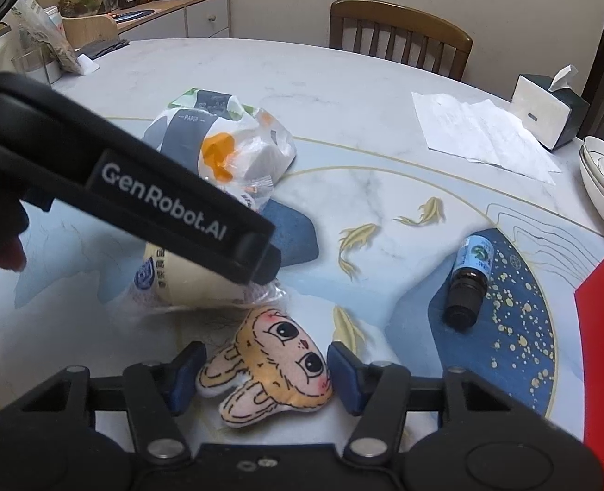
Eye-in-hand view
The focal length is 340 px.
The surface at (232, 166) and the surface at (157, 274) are 0.103 metres apart.
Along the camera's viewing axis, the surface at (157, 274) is 0.146 metres out.
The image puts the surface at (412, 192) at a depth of 0.262 metres.
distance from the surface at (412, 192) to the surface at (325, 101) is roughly 0.162 metres
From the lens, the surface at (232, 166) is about 0.223 metres away.
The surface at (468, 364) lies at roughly 0.170 metres from the camera.
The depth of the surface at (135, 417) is 0.059 metres.
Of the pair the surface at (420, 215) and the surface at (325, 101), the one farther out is the surface at (325, 101).
